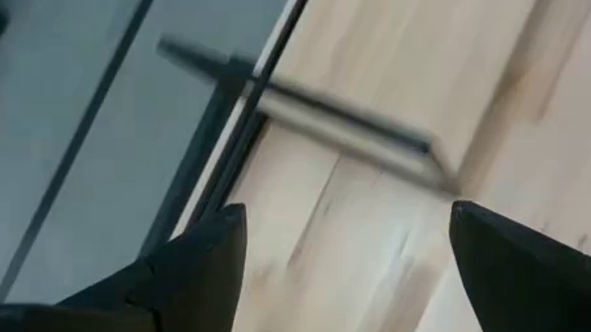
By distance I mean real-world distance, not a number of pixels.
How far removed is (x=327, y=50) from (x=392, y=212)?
0.530 ft

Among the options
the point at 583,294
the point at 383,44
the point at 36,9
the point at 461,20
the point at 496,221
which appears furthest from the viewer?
the point at 36,9

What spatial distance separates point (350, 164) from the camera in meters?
0.41

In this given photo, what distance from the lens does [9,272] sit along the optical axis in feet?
6.18

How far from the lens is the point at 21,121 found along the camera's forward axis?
207.4 centimetres

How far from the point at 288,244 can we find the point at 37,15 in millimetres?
2375

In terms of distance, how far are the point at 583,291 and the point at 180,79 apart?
172.6 cm

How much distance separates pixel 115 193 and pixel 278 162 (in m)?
1.45

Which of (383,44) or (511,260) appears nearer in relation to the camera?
(511,260)

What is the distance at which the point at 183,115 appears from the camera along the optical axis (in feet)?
5.36

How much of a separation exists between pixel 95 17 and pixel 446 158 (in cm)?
208.9

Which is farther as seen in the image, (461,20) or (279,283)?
(279,283)

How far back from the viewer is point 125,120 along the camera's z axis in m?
1.76

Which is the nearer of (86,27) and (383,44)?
(383,44)

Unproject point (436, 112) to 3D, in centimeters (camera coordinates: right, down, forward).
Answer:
(11.4, -4.3, 34.1)

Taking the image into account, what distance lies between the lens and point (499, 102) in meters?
0.36

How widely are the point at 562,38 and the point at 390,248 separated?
0.767ft

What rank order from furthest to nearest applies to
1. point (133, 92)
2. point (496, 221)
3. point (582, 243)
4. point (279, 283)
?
point (133, 92)
point (279, 283)
point (582, 243)
point (496, 221)

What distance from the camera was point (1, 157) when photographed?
2081mm

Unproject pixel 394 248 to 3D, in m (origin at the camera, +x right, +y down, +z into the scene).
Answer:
(0.088, 0.073, 0.379)

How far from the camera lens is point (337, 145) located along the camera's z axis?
15.64 inches

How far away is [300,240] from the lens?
0.42 metres

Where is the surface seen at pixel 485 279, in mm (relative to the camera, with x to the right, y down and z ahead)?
(40, 24, 89)
